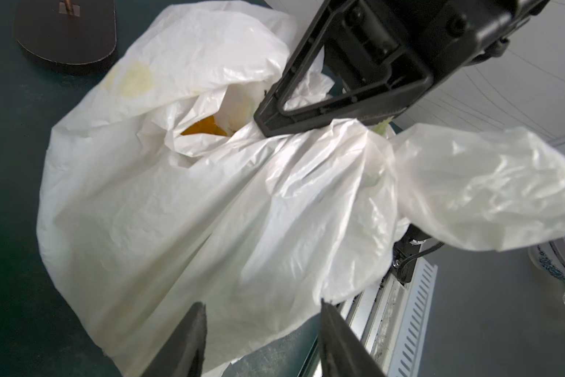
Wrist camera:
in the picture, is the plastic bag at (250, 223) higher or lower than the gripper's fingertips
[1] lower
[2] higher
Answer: [2] higher
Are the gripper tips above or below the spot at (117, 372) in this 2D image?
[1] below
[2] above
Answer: [2] above
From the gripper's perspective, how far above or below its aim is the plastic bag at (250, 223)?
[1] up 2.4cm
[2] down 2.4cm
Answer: [1] up 2.4cm
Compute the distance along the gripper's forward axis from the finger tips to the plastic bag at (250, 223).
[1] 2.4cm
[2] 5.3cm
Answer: [1] 2.4cm
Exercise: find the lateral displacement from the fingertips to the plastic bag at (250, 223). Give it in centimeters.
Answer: Left 0.5cm
